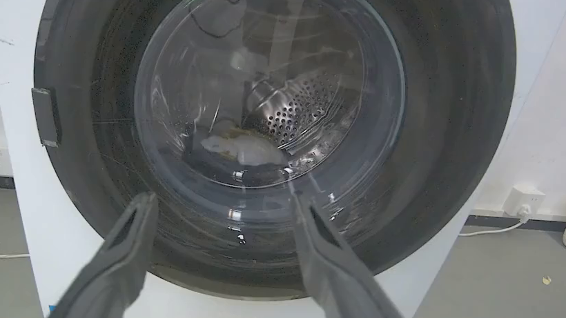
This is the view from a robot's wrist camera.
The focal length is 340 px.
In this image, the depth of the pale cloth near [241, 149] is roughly forty-six centimetres.
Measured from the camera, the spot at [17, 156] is thirty-six centimetres away.
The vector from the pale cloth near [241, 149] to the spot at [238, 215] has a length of nine centimetres.
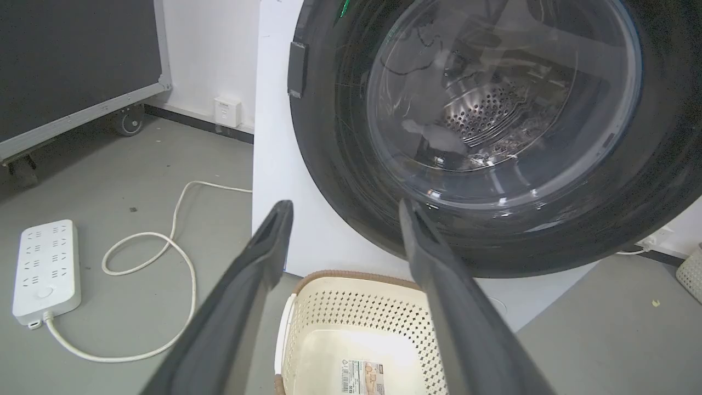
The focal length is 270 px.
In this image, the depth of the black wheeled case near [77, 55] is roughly sixty-six centimetres.
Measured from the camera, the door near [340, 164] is thirty-nine centimetres away.
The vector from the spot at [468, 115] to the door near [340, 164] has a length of twenty centimetres.
